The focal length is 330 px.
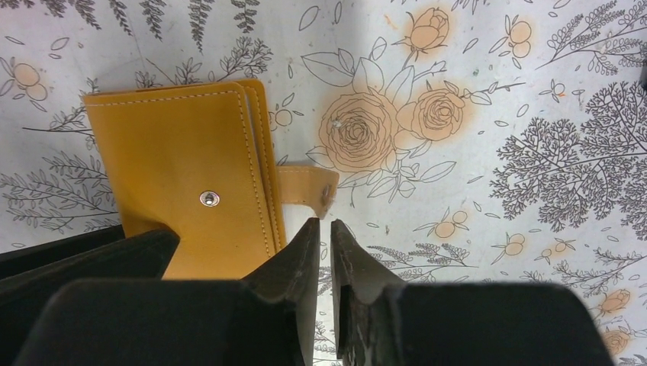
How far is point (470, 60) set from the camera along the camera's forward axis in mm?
158

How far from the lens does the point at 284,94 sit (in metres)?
0.157

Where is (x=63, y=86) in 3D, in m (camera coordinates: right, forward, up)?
(-0.120, 0.149, 0.046)

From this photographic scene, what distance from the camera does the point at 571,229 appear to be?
19.7cm

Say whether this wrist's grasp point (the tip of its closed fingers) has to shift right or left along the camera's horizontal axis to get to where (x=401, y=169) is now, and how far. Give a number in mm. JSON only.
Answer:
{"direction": "right", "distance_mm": 41}

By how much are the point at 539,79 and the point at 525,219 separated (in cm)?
7.9

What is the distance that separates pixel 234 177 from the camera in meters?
0.150

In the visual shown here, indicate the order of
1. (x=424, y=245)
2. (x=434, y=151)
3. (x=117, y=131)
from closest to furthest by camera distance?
(x=117, y=131), (x=434, y=151), (x=424, y=245)

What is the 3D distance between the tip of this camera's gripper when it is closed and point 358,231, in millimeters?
43

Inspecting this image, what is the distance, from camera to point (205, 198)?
0.153 metres

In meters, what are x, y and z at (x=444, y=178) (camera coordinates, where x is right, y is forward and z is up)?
(0.064, 0.179, 0.004)

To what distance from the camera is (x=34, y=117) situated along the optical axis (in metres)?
0.153

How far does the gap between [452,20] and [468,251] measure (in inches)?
5.02

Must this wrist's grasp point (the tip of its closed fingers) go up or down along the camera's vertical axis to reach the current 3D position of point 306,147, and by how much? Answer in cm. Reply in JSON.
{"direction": "up", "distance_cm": 3.8}

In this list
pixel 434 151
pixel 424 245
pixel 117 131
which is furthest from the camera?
pixel 424 245

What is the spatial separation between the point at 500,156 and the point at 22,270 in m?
0.227

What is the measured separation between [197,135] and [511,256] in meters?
0.191

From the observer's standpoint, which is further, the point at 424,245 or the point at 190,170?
the point at 424,245

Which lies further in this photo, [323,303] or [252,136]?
[323,303]

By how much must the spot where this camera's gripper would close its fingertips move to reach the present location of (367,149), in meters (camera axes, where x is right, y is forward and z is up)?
(0.022, 0.021, 0.038)

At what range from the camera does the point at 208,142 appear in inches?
5.64

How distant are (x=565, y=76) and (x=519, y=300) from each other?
17.9cm

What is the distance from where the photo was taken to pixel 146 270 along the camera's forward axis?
0.484 feet

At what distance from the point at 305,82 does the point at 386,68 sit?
1.54 inches

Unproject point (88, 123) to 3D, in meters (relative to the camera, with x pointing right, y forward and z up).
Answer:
(-0.113, 0.155, 0.030)

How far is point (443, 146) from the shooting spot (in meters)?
0.173
